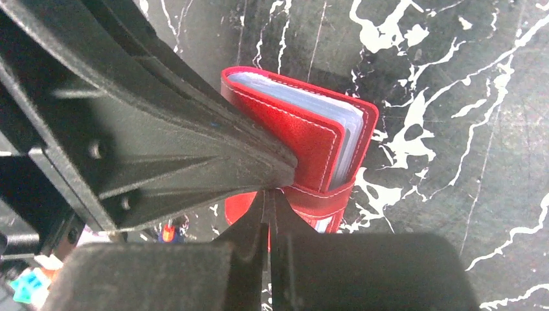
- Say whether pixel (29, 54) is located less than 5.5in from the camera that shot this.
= Yep
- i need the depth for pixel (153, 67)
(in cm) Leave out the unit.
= 9.2
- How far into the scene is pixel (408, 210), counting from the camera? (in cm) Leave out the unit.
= 14.0
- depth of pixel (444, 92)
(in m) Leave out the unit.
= 0.102
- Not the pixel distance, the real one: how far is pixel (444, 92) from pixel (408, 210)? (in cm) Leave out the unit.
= 6.3
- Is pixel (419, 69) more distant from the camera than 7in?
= Nope
